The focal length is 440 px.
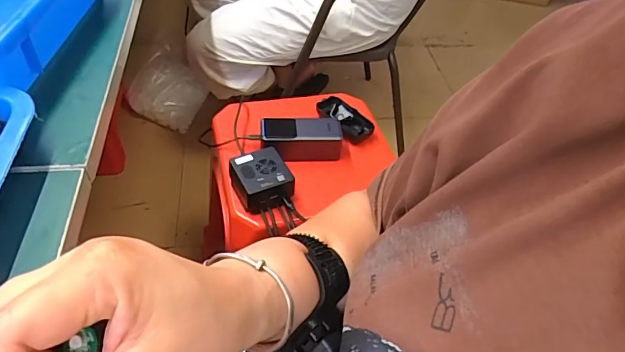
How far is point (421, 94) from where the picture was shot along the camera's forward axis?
66.34 inches

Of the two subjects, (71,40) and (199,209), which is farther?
(199,209)

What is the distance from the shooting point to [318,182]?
2.294 feet

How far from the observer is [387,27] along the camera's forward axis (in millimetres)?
1084

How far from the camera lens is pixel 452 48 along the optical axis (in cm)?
196.0

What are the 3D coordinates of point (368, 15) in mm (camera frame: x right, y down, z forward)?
(135, -384, 1056)

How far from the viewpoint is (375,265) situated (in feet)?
0.828

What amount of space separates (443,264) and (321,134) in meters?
0.503

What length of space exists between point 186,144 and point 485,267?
1302 mm

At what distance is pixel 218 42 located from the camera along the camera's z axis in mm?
1006

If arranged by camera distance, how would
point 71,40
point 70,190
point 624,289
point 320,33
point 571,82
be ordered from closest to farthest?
point 624,289, point 571,82, point 70,190, point 71,40, point 320,33

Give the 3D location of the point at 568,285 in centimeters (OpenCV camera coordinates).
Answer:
(10.2, 4.3, 17.5)

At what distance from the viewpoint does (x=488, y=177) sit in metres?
0.209

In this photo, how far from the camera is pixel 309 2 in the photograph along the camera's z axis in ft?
3.332

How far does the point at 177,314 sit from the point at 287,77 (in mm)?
1162

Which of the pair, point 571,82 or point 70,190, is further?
point 70,190

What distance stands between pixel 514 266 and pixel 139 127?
1.381 meters

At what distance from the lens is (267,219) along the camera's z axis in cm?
63.9

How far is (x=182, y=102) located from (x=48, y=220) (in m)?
1.210

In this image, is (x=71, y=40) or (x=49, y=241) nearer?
(x=49, y=241)

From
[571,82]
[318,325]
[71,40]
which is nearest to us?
[571,82]

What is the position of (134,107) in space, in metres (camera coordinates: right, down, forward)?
(-0.591, -0.228, 1.460)

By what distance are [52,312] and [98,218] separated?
1084mm
